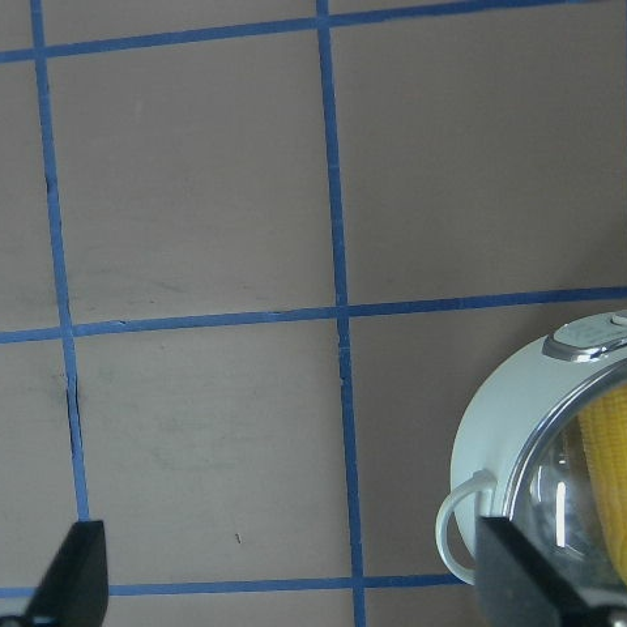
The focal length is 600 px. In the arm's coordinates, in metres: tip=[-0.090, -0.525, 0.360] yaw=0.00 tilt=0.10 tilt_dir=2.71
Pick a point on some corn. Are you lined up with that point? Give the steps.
Corn: pixel (617, 423)
Spot straight below the gripper: (290, 355)
Error right in the picture ≈ 0.222 m
Error up in the picture ≈ -0.034 m
Picture right, in the arm's axes = (cos(yaw), sin(yaw)) = (cos(0.00), sin(0.00)) = (1.000, 0.000)
Picture up, in the arm's axes = (-sin(yaw), cos(yaw)) = (0.000, 1.000)
Move = error right × picture right + error up × picture up = 0.222 × (1.000, 0.000) + (-0.034) × (0.000, 1.000) = (0.222, -0.034) m
Goal = tip + move = (-0.090, -0.525) + (0.222, -0.034) = (0.132, -0.559) m
Distance to move = √(0.222² + (-0.034)²) = 0.225 m
Lined up (within 0.02 m)? 0.225 ≥ 0.02, so no
